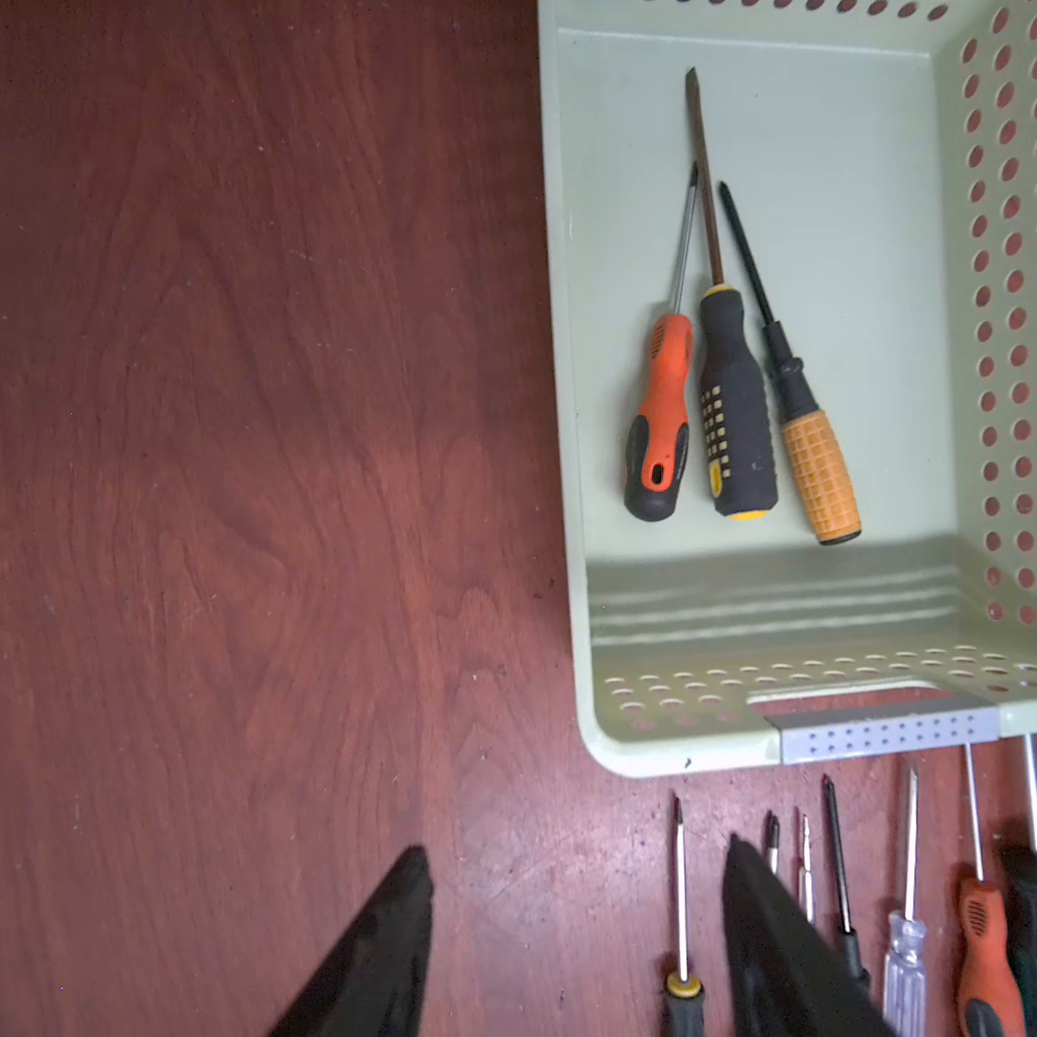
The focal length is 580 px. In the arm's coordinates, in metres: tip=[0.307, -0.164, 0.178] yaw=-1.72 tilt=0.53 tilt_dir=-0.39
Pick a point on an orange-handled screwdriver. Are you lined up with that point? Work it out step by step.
Orange-handled screwdriver: pixel (989, 999)
Where the gripper would land: (534, 662)
Error right in the picture ≈ 0.210 m
Error up in the picture ≈ -0.147 m
Picture right, in the arm's axes = (cos(yaw), sin(yaw)) = (cos(-1.72), sin(-1.72)) = (-0.149, -0.989)
Picture up, in the arm's axes = (-sin(yaw), cos(yaw)) = (0.989, -0.149)
Move = error right × picture right + error up × picture up = 0.210 × (-0.149, -0.989) + (-0.147) × (0.989, -0.149) = (-0.177, -0.186) m
Goal = tip + move = (0.307, -0.164) + (-0.177, -0.186) = (0.130, -0.350) m
Length of the move = √((-0.177)² + (-0.186)²) = 0.257 m
Lined up (within 0.02 m)? 0.257 ≥ 0.02, so no
